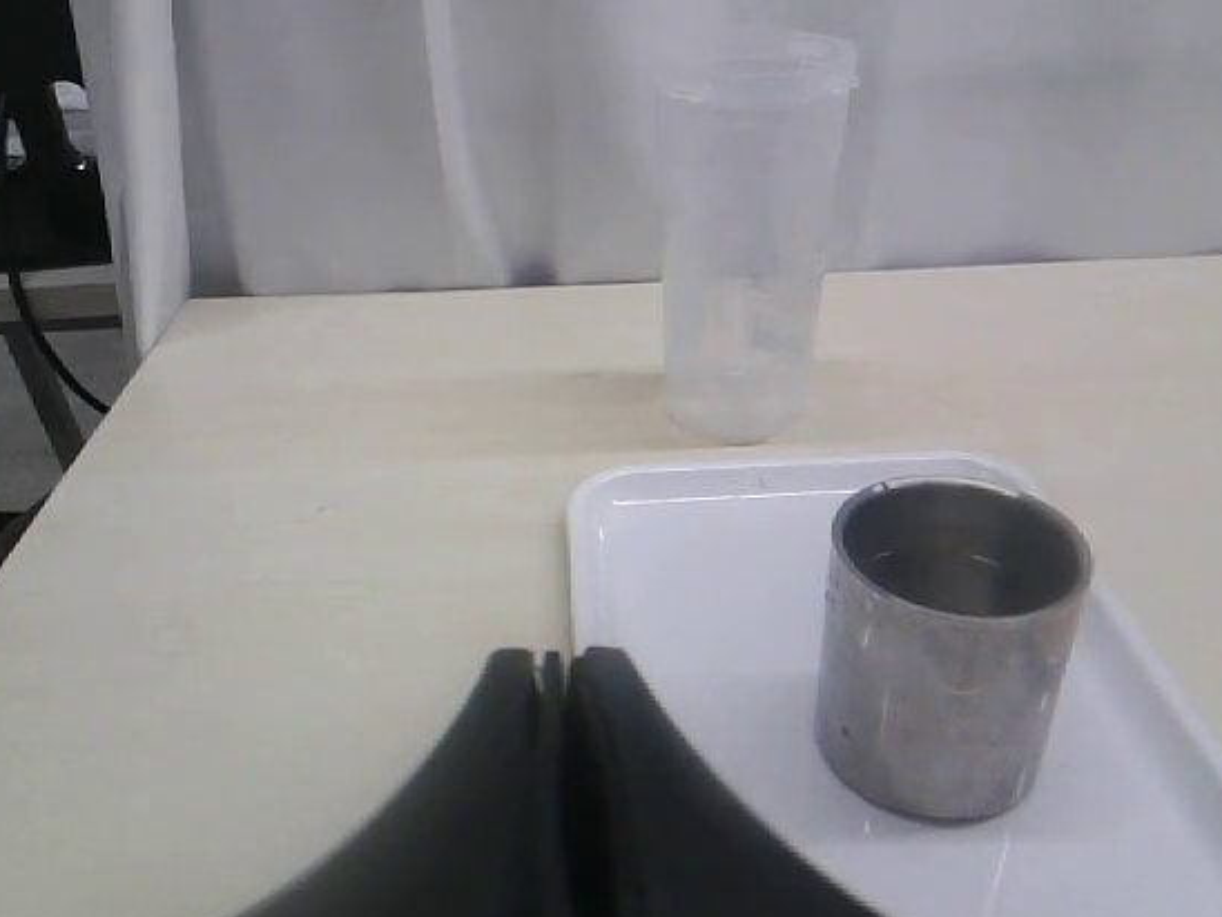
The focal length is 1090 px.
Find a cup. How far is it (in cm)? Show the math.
Location: (957, 590)
Edge pixels: (936, 817), (968, 480)
Span in the image = √((968 - 936)² + (817 - 480)²) = 339 px
Real span ≈ 10.1 cm
Depth = focal length × real span / span in the image = 1090 × 10.1 / 339 = 32.5 cm
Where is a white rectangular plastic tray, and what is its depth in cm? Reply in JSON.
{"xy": [1129, 893], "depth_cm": 30.9}
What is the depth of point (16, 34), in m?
0.710
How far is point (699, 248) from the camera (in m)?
0.468
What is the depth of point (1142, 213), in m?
0.664
